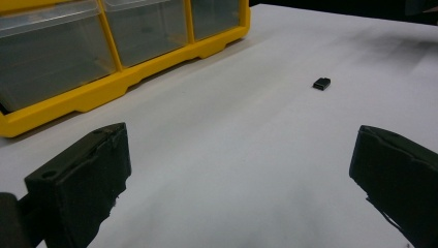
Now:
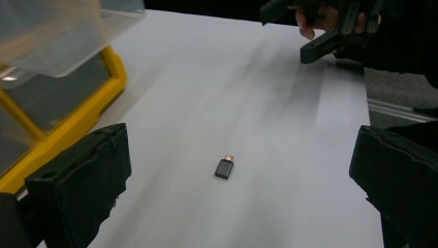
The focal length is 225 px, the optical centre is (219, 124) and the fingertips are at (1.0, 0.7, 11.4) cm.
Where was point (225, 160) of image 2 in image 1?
[324, 78]
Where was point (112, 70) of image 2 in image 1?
[241, 20]
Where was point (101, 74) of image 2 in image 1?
[234, 20]
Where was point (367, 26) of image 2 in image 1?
out of view
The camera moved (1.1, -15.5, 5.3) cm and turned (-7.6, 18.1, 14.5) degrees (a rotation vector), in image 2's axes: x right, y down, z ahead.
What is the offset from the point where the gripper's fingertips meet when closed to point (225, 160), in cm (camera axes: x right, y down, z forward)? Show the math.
In image 1: (324, 78)
Lens distortion: small
Without the rotation = (324, 78) rotated by (7.6, -18.1, -14.5) degrees = (232, 36)
Parallax in y = 36 - 160 = -124 px
Pixels from centre = 36 - 124 = -88 px
Depth = (focal length * move down - pixels from centre * move ahead) / parallax = (225 * (-15.5) - (-88) * 5.3) / (-124) = (-3487.5 - (-466.4)) / (-124) = -3021.1 / (-124) = 24.4 cm
Right of the camera = (x - centre x) * depth / focal length = (225 - 219) * 24.4 / 225 = 0.7 cm
Down from the camera = (y - centre y) * depth / focal length = (160 - 124) * 24.4 / 225 = 3.9 cm
Offset = (right, down, depth) - fingertips = (0.7, 3.9, 24.4) - (1.0, 0.7, 11.4) = (-0.3, 3.2, 13.0) cm
Between the fingers? no
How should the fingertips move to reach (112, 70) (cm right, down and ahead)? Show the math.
In image 1: (241, 20)
Lens distortion: small
Without the rotation = (241, 20) rotated by (7.6, -18.1, -14.5) degrees = (134, -17)
Parallax in y = -17 - 70 = -87 px
Pixels from centre = -17 - 124 = -141 px
Depth = (focal length * move down - pixels from centre * move ahead) / parallax = (225 * (-15.5) - (-141) * 5.3) / (-87) = (-3487.5 - (-747.3)) / (-87) = -2740.2 / (-87) = 31.5 cm
Right of the camera = (x - centre x) * depth / focal length = (112 - 219) * 31.5 / 225 = -15.0 cm
Down from the camera = (y - centre y) * depth / focal length = (70 - 124) * 31.5 / 225 = -7.6 cm
Offset = (right, down, depth) - fingertips = (-15.0, -7.6, 31.5) - (1.0, 0.7, 11.4) = (-16.0, -8.3, 20.1) cm
Between the fingers? no
